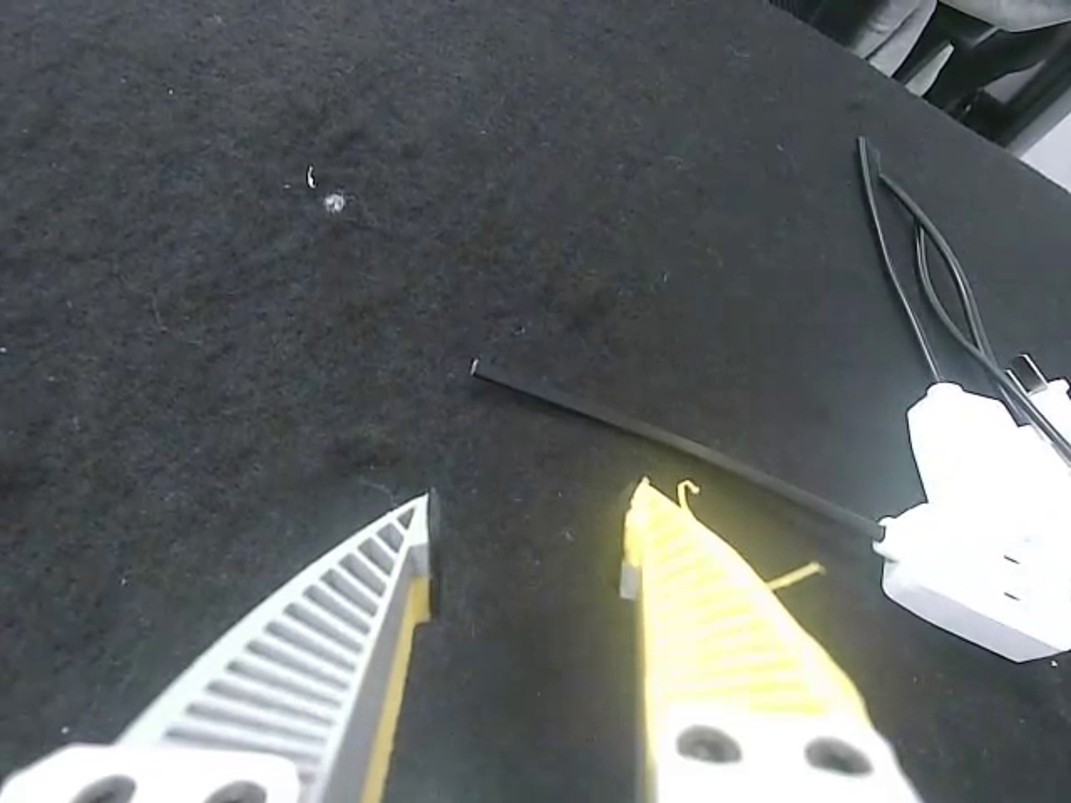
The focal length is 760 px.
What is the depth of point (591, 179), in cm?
27.3
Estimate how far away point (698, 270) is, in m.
0.267
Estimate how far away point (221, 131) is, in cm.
23.2
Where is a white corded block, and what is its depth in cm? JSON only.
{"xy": [979, 556], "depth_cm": 22.0}
